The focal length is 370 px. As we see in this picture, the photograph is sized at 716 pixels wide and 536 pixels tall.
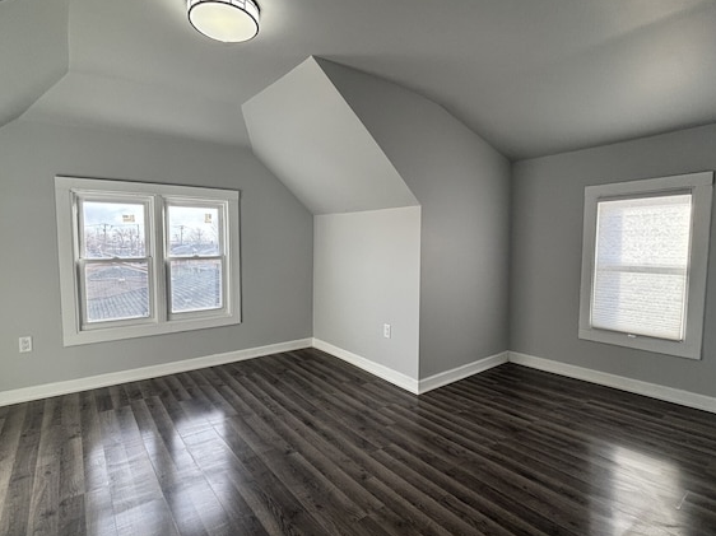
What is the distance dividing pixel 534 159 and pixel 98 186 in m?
4.44

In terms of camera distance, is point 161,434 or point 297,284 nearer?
point 161,434

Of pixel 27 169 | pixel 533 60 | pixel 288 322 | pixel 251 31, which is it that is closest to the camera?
pixel 251 31

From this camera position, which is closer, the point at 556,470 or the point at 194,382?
the point at 556,470

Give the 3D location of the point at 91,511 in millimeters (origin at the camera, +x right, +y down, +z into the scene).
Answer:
(-1370, 1247, 1858)

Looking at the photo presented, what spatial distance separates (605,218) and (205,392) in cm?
415

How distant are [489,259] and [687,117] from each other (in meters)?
1.92

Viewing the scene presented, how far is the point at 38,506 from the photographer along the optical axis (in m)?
1.88

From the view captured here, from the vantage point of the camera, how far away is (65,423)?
108 inches

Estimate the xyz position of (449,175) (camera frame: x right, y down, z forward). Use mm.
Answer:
(861, -885, 3556)

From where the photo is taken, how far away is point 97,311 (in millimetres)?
3498

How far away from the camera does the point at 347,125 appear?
2.97m

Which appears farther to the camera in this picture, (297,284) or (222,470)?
(297,284)

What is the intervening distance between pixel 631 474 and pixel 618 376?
62.9 inches

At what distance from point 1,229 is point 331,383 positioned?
314 cm

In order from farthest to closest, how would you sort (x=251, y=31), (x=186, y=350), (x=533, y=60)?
(x=186, y=350), (x=533, y=60), (x=251, y=31)

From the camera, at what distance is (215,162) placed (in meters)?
4.04

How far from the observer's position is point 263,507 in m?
1.92

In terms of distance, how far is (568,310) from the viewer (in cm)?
393

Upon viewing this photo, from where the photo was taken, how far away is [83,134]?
10.9 ft

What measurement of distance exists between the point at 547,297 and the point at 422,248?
1.70 m

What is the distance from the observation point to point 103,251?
3508 millimetres

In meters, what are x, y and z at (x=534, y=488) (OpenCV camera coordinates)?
(0.99, 1.24, 2.13)
